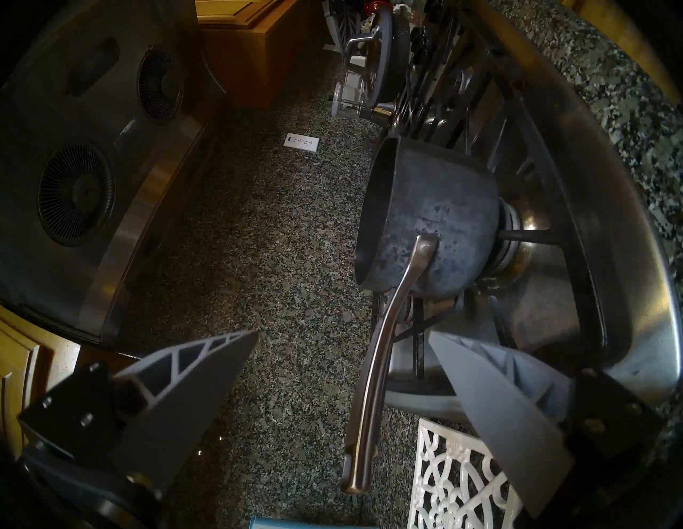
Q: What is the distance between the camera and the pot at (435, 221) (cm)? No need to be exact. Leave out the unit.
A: 18
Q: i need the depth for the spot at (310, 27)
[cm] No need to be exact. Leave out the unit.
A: 118
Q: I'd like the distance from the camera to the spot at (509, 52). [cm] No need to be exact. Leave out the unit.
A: 23
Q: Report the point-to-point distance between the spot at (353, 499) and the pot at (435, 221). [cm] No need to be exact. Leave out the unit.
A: 59
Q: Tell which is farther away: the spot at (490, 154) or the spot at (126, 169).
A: spot at (126, 169)
